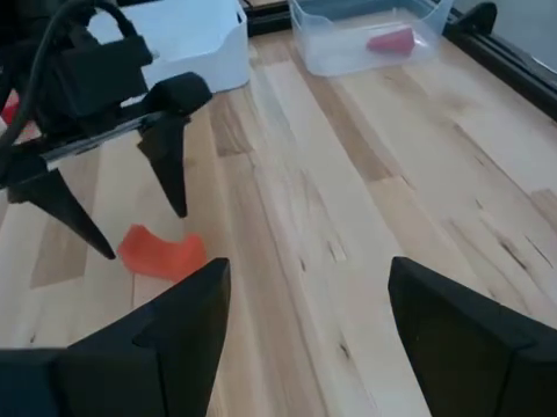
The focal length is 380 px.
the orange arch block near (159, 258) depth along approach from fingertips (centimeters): 17.3
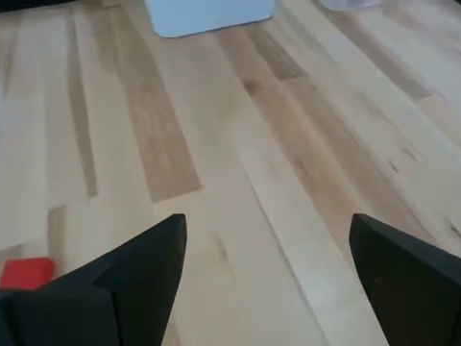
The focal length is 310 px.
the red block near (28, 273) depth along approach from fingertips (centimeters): 9.1
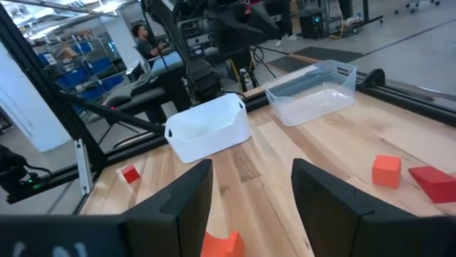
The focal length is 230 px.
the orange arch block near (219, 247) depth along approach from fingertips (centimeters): 13.5
